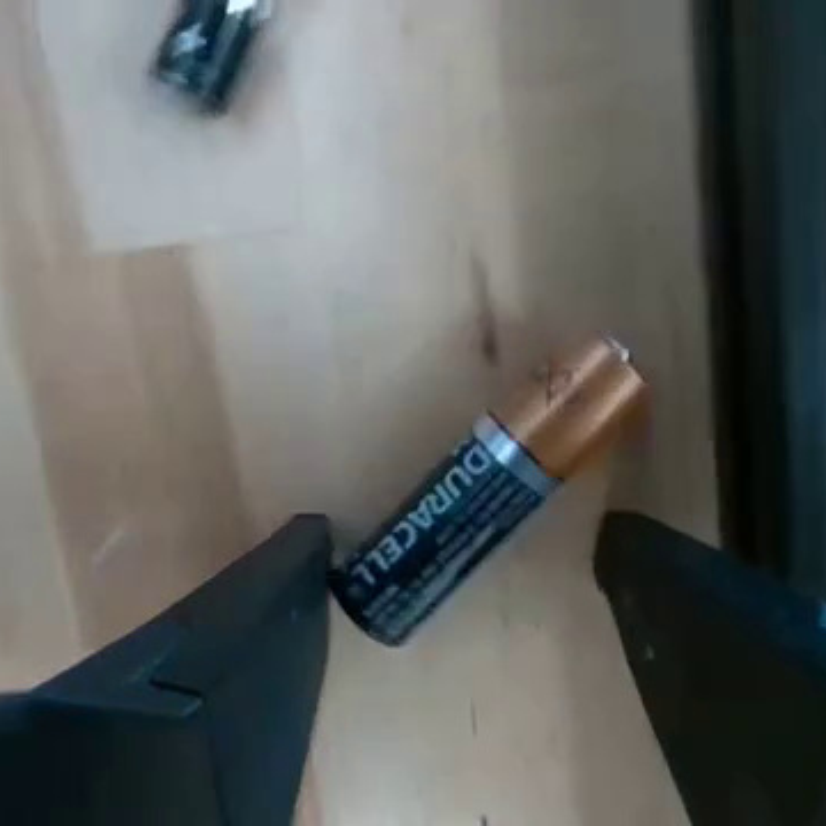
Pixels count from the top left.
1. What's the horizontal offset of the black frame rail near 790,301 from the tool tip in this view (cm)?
3.5 centimeters to the right
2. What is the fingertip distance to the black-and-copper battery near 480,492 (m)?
roughly 0.019 meters
